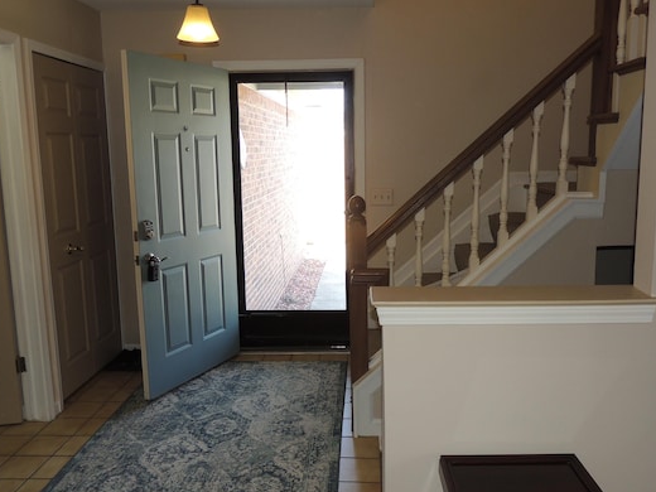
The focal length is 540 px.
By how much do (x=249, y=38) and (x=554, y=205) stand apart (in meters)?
2.25

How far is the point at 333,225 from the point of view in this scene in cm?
425

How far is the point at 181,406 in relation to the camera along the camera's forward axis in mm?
3162

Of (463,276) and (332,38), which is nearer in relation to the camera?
(463,276)

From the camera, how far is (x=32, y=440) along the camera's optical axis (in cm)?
284

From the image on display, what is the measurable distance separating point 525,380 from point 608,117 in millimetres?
1475

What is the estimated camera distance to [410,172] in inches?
145

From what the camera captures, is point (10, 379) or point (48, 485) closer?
point (48, 485)

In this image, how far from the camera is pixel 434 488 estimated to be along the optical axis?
5.64 feet

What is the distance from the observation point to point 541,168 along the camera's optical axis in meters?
3.59

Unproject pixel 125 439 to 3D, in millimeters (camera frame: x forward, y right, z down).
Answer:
(2821, -1039, 995)

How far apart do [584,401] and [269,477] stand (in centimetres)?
144

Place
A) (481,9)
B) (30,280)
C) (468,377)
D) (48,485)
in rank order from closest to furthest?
(468,377) < (48,485) < (30,280) < (481,9)

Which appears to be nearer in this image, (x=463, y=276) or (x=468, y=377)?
(x=468, y=377)

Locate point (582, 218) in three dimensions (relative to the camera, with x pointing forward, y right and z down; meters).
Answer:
(2.62, 1.25, -0.13)

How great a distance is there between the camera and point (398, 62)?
3.57 metres

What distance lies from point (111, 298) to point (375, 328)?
1.86m

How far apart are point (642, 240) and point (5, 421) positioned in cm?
319

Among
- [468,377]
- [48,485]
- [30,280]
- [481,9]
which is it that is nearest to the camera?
[468,377]

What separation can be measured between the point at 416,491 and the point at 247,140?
2.86m

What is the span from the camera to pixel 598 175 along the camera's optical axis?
2.58 m

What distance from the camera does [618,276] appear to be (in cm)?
306

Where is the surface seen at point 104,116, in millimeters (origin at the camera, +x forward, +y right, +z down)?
(3671, -1505, -871)
